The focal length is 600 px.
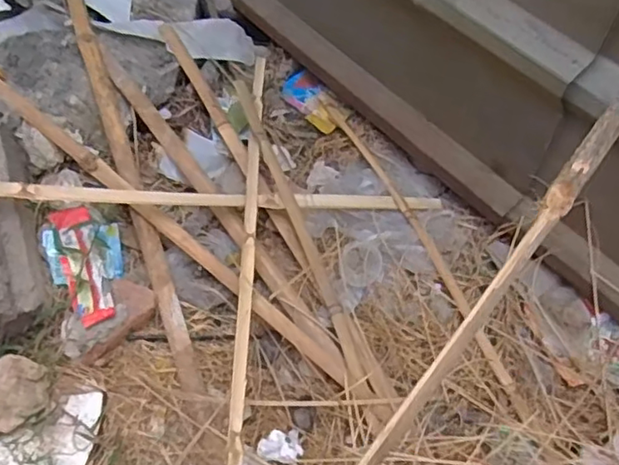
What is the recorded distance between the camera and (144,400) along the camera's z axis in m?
0.80

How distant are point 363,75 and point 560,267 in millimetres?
472

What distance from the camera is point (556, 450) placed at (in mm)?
780

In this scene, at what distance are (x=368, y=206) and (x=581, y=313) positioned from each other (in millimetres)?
360

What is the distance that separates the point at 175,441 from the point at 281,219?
363 mm

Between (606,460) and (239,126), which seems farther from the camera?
(239,126)

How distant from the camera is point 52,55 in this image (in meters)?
1.06

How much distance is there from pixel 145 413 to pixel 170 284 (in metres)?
0.18

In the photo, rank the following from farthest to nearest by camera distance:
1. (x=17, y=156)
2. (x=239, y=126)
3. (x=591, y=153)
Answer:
1. (x=239, y=126)
2. (x=17, y=156)
3. (x=591, y=153)

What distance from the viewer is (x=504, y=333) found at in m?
0.89

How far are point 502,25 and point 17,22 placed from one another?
0.88 metres

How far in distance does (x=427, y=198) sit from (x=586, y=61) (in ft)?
1.18

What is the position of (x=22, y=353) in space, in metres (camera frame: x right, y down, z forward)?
(-0.387, 0.164, 0.810)

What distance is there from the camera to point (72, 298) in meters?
0.85

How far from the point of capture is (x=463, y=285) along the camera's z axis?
3.062 ft

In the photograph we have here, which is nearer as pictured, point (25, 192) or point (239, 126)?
point (25, 192)

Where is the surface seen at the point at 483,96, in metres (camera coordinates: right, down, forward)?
(0.262, -0.205, 0.901)

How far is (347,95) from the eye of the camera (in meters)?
1.12

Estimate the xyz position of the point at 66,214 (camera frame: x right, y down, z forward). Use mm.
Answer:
(-367, -28, 908)

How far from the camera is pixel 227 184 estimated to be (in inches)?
39.97

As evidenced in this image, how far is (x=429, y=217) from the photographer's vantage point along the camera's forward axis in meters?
0.97

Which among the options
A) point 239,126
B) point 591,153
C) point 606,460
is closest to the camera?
point 591,153

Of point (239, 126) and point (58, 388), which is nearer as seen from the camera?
point (58, 388)
